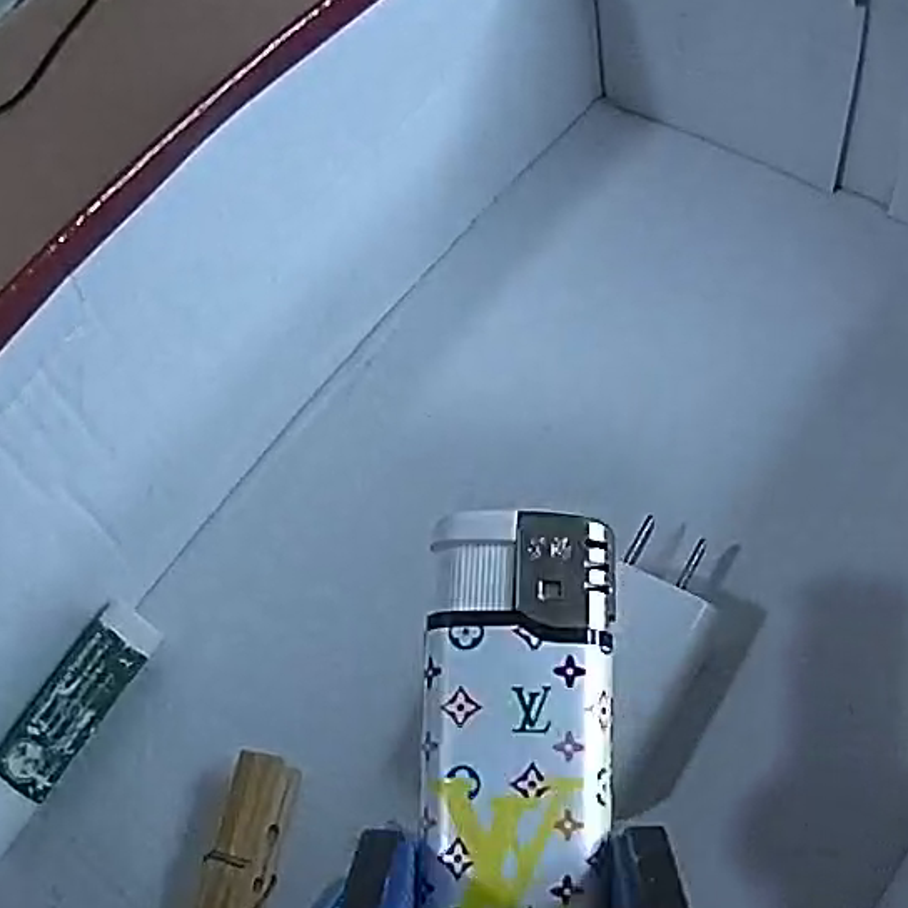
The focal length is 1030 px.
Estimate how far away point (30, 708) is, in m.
0.228
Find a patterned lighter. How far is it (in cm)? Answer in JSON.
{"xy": [518, 713], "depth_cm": 11.8}
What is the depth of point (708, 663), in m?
0.229
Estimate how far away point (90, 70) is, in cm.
36.2
